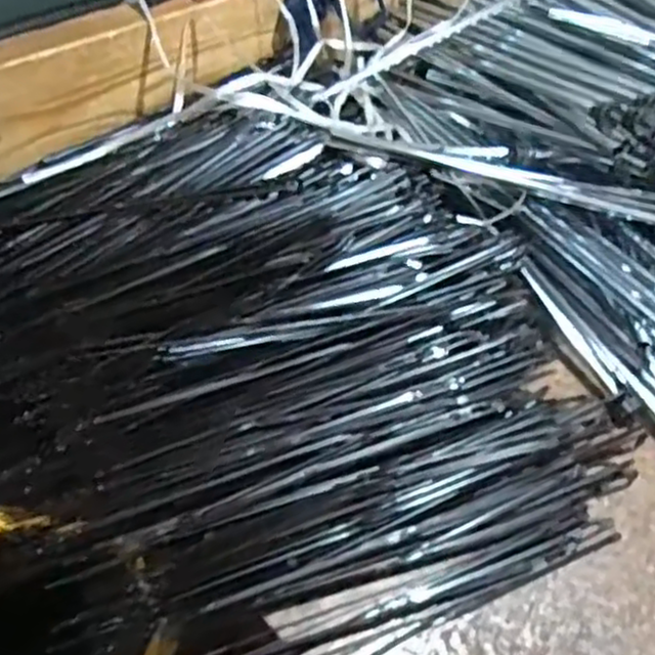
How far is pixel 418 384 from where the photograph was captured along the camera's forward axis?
1.600 feet

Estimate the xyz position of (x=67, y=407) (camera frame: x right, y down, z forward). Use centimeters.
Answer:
(-16.4, 5.0, 48.6)

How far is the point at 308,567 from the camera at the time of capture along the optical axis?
44.7 centimetres

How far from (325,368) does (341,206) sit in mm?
123

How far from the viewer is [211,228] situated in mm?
542

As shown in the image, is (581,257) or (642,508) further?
(581,257)

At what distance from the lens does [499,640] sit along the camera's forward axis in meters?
0.43

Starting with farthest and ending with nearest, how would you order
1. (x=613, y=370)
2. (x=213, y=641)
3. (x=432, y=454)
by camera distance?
(x=613, y=370)
(x=432, y=454)
(x=213, y=641)

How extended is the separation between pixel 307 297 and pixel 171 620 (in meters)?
0.21

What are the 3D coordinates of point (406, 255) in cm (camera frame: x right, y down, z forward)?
(5.6, -5.1, 52.3)

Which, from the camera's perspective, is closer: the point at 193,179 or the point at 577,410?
the point at 577,410

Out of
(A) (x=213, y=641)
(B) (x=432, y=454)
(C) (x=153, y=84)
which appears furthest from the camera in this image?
(C) (x=153, y=84)

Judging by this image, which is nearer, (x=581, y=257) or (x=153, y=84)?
(x=581, y=257)

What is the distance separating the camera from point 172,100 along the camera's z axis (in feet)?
2.12

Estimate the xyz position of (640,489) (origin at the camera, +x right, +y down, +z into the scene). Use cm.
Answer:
(20.5, 10.6, 49.3)

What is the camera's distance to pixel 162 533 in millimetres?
444

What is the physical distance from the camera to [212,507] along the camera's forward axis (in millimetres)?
455

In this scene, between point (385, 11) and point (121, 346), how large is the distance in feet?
1.51

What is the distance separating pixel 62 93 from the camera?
0.58m

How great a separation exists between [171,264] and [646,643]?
14.90 inches

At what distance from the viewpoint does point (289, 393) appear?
1.591ft

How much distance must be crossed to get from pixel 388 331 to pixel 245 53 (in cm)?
32.6

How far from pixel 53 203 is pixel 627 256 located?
1.444ft
